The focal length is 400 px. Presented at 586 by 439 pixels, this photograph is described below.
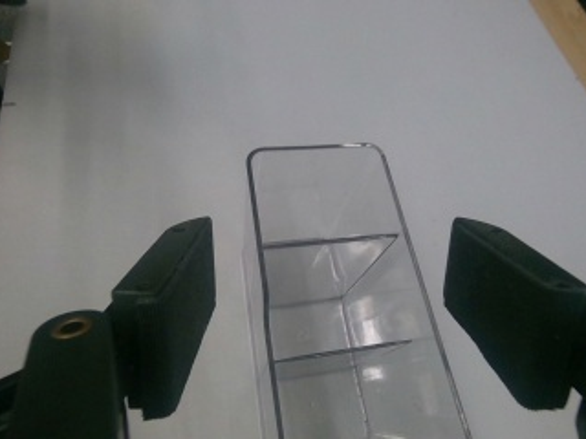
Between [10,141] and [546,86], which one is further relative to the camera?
[546,86]

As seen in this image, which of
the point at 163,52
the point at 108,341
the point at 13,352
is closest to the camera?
the point at 108,341

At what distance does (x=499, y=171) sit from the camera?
0.327 m

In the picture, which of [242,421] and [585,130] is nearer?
[242,421]

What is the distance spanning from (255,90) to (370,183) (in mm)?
175

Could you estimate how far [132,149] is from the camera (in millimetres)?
281

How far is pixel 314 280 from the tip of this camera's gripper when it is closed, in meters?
0.148

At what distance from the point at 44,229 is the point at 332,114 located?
22.4cm

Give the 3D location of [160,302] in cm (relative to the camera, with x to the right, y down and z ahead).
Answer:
(-2.2, 1.4, 6.6)

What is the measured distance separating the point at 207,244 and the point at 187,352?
1.02 inches

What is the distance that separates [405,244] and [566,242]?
0.216m

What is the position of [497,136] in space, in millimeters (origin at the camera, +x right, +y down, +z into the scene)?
(176, -72, 345)

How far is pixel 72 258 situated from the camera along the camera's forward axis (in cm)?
23.9

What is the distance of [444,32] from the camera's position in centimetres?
40.2

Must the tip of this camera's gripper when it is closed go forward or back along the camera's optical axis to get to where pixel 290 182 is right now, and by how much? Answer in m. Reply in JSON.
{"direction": "forward", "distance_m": 0.073}

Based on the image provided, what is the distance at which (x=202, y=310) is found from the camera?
3.57 inches

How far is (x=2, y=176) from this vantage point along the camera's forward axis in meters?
0.256

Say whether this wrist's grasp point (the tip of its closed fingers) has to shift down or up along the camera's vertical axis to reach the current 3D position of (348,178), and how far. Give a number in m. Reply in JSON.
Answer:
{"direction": "up", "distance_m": 0.026}

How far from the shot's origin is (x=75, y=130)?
0.280 meters

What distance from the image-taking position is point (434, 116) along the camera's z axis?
34.5cm

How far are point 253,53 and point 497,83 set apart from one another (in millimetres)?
230

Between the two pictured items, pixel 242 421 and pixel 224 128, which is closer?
pixel 242 421

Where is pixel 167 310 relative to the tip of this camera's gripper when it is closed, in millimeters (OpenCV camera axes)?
(-29, 9, -44)

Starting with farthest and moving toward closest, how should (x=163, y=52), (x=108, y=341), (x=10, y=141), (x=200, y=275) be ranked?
1. (x=163, y=52)
2. (x=10, y=141)
3. (x=200, y=275)
4. (x=108, y=341)

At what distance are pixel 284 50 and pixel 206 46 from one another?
0.225ft

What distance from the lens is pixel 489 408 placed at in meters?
0.238

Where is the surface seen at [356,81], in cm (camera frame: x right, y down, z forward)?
(5.5, -12.1, 34.9)
